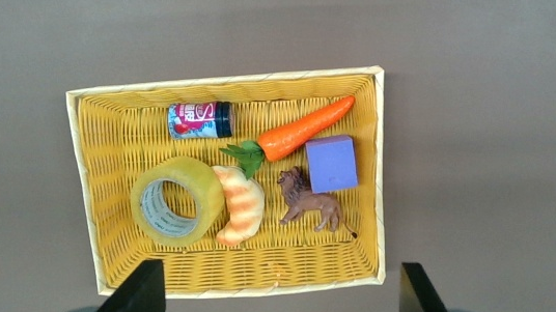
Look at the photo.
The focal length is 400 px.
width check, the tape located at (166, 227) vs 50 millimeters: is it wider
Yep
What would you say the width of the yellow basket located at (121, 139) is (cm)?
About 37.8 centimeters
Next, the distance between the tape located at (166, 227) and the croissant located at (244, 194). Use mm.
About 113 millimeters
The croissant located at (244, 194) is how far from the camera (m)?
About 0.540 meters
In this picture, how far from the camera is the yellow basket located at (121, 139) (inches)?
About 21.8 inches
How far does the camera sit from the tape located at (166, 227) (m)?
About 0.535 meters
